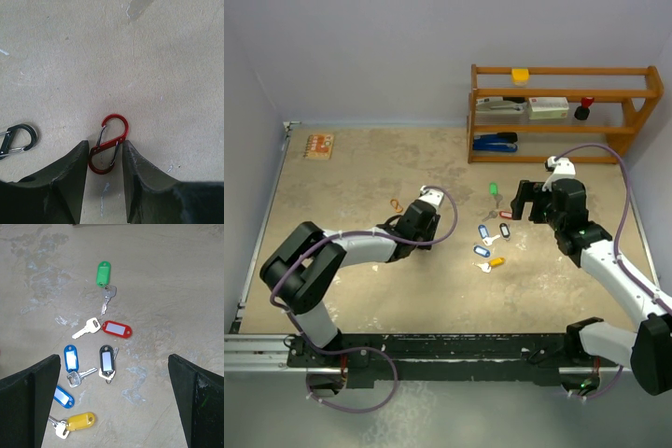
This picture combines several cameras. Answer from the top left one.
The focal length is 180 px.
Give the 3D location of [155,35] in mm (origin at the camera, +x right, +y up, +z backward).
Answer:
(35, 61, -146)

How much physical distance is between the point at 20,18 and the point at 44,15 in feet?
0.065

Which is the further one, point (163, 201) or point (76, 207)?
point (76, 207)

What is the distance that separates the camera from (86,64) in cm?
14.9

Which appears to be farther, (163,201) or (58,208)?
(58,208)

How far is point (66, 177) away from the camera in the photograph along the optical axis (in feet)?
0.251

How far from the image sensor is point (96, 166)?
15.3 cm

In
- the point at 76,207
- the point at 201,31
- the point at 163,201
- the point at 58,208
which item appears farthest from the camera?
the point at 201,31

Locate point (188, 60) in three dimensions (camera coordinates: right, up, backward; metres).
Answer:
(0.062, 0.041, -0.146)

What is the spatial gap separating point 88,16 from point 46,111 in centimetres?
8.4

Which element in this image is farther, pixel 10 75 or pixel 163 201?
pixel 10 75

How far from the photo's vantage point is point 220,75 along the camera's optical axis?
5.73 inches

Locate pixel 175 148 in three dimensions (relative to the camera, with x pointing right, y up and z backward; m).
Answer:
(0.053, -0.031, -0.150)

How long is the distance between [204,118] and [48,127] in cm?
12.8

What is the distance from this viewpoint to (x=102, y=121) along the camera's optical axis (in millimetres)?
151

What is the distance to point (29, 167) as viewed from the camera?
15.5cm

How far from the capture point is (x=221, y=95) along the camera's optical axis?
14.6cm

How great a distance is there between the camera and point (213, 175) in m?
0.150

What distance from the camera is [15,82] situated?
0.498 feet

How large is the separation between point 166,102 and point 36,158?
117 mm

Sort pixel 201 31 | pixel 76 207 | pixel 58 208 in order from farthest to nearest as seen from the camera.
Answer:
pixel 201 31 → pixel 76 207 → pixel 58 208

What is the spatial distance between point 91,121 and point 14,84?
7.0cm

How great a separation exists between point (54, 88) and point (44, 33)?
0.148 feet
